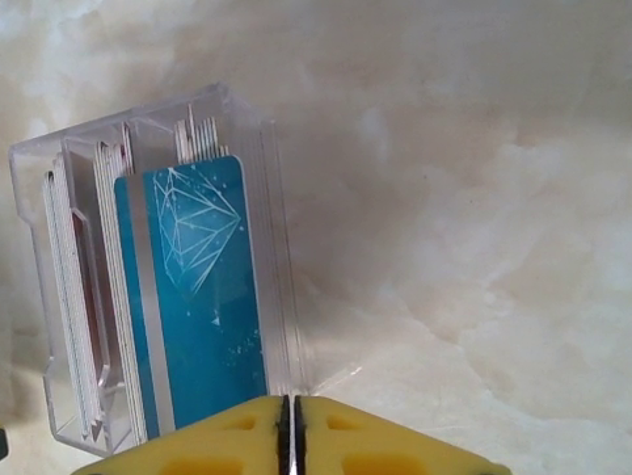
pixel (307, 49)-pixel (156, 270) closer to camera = pixel (156, 270)
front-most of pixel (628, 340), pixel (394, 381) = pixel (628, 340)
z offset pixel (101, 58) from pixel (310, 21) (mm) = 35
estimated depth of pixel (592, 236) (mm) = 147
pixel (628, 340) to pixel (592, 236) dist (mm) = 30
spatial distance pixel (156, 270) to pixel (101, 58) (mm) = 125
